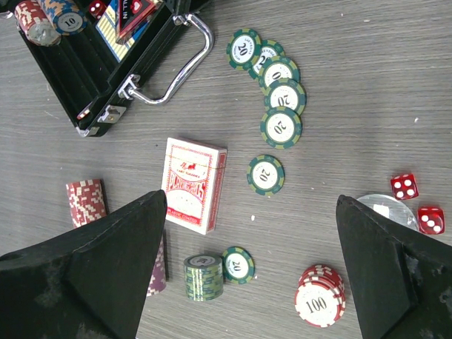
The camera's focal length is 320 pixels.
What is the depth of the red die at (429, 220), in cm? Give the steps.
Actual span ≈ 1.8 cm
Opposite edges: (419, 220), (444, 220)
Apparent span = 444 - 419 = 25 px
Distance = focal length · actual span / apparent span = 320 · 1.8 / 25 = 23.0 cm
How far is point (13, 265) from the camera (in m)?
0.064
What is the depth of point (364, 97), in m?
0.268
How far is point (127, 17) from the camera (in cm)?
33.2
